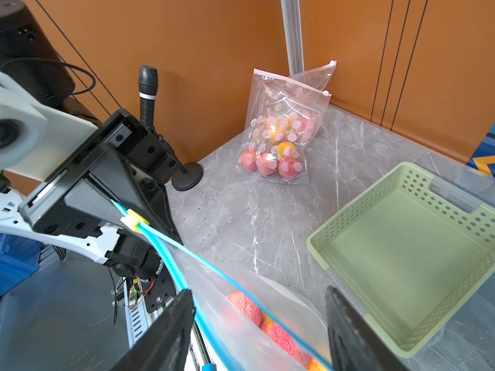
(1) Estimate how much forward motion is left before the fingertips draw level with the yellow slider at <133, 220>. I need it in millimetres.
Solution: Approximately 46 millimetres.
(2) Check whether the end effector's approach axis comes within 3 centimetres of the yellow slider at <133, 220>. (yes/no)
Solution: No.
